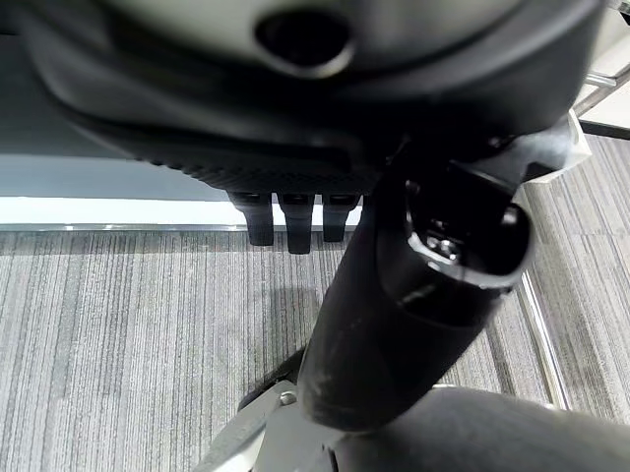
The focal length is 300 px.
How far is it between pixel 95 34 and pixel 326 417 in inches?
4.40

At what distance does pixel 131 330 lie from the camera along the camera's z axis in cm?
50.9

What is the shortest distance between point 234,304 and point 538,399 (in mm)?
694

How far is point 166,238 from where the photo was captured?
1.861ft

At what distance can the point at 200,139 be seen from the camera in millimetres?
64

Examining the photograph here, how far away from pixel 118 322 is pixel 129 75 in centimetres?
57.6

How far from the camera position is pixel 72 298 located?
0.500 m

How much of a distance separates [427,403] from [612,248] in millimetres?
1118

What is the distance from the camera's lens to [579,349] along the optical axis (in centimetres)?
73.8

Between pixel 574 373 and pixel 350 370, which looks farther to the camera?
pixel 574 373

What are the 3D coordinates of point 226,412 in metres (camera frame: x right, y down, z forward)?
(-0.175, 0.282, 0.512)

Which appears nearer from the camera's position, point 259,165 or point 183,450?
point 259,165

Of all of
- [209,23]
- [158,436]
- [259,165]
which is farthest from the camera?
[158,436]

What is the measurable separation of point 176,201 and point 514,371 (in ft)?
2.536

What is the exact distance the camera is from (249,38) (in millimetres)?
47

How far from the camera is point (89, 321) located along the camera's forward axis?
0.497 m

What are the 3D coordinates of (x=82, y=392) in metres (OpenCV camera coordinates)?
(-0.389, 0.229, 0.467)

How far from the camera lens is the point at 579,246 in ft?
2.761

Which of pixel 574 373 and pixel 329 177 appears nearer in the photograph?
pixel 329 177

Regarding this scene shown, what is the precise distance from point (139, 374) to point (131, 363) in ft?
0.073

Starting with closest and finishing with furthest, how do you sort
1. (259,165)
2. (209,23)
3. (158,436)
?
(209,23) → (259,165) → (158,436)

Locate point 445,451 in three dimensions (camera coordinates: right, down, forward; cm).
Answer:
(3.1, 5.4, 7.9)

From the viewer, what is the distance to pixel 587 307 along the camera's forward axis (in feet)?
2.571
